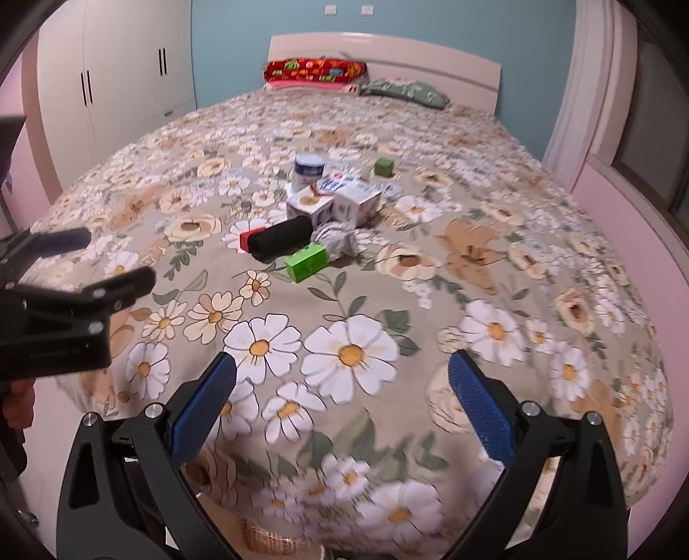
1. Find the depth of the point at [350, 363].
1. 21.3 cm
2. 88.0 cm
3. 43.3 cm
1.
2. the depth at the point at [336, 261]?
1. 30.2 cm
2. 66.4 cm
1.
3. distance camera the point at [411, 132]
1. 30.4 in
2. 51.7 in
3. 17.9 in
1.
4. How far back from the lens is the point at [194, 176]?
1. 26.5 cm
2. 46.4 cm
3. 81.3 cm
2.
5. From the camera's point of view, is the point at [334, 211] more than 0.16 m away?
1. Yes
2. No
1.
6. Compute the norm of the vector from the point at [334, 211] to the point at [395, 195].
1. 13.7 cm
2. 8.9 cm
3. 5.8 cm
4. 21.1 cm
1.
